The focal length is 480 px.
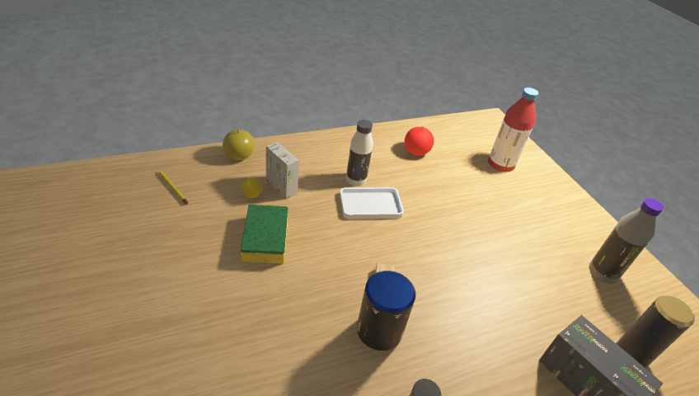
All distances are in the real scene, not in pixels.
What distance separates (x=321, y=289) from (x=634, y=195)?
230.4 cm

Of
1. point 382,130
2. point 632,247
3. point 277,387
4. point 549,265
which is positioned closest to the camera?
point 277,387

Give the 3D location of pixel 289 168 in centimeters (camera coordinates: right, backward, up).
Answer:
(-11.4, -90.9, 5.6)

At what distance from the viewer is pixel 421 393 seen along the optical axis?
0.66 metres

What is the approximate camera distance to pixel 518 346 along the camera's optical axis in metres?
0.77

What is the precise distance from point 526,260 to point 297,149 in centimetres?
53.7

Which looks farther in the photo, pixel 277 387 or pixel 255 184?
pixel 255 184

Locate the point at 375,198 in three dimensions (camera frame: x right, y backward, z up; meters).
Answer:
(0.054, -0.986, -0.001)

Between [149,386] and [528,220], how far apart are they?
760 mm

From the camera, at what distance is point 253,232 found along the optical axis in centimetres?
84.0

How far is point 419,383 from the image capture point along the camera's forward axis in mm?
666

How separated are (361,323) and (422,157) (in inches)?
19.96

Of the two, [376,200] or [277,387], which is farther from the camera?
[376,200]

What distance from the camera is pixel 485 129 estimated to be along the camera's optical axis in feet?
4.04

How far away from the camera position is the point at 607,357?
0.68 meters

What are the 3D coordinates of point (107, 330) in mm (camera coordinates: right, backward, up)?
(-360, -708, -197)

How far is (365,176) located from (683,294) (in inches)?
25.24

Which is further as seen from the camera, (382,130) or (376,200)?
(382,130)

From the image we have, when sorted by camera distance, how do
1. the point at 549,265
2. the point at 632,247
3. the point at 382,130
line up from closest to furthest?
the point at 632,247 < the point at 549,265 < the point at 382,130

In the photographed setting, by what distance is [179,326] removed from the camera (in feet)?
2.38

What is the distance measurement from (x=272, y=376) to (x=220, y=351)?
8.8cm

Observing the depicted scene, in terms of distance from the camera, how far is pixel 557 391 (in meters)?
0.72

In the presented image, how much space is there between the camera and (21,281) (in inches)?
29.64
